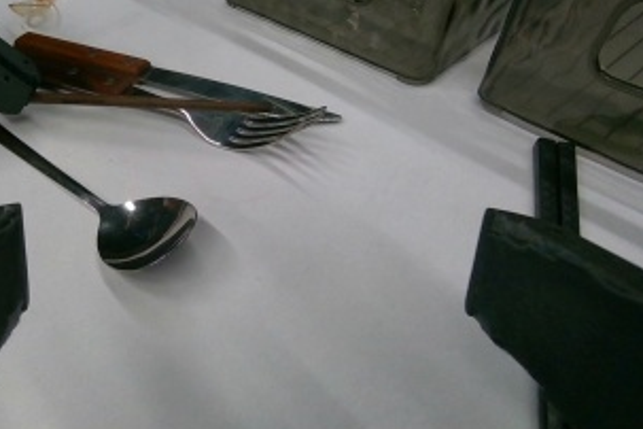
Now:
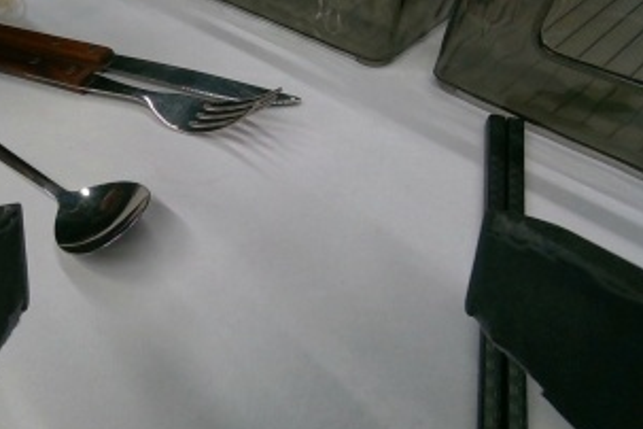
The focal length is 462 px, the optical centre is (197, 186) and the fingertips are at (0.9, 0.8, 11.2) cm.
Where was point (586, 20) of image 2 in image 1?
[636, 42]
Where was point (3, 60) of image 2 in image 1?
[41, 70]
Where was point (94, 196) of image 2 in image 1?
[137, 211]
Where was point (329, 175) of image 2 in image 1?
[374, 195]
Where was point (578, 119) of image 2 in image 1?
[632, 145]
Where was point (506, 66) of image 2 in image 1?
[554, 89]
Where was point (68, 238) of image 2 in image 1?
[113, 254]
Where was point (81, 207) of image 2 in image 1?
[124, 221]
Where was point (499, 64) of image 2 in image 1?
[548, 86]
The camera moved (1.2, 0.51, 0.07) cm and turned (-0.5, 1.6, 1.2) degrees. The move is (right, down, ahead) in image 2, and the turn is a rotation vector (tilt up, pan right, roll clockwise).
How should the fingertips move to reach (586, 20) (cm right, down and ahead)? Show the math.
In image 1: (636, 42)
Lens distortion: small
With the camera's turn undone = (636, 42) rotated by (0.5, -1.6, -1.2) degrees = (610, 32)
Shift in x = 610 − 586 = 24 px
Pixels from centre = 610 − 197 = 413 px
Depth = (focal length × move right − pixels from centre × move ahead) / shift = (462 × 1.2 − 413 × 0.07) / 24 = (554.4 − 28.91) / 24 = 525.49 / 24 = 21.9 cm
Right of the camera ≈ 18.6 cm
Down from the camera ≈ -8.0 cm
From the fingertips = (right, down, depth) − fingertips = (18.6, -8.0, 21.9) − (0.9, 0.8, 11.2) = (17.7, -8.8, 10.7) cm
Between the fingers? no
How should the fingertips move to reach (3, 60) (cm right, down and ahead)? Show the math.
In image 1: (41, 70)
Lens distortion: small
With the camera's turn undone = (41, 70) rotated by (0.5, -1.6, -1.2) degrees = (24, 68)
Shift in x = 24 − 3 = 21 px
Pixels from centre = 24 − 197 = -173 px
Depth = (focal length × move right − pixels from centre × move ahead) / shift = (462 × 1.2 − (-173) × 0.07) / 21 = (554.4 − (-12.11)) / 21 = 566.51 / 21 = 27.0 cm
Right of the camera ≈ -11.5 cm
Down from the camera ≈ -7.4 cm
From the fingertips = (right, down, depth) − fingertips = (-11.5, -7.4, 27.0) − (0.9, 0.8, 11.2) = (-12.4, -8.2, 15.8) cm
Between the fingers? no
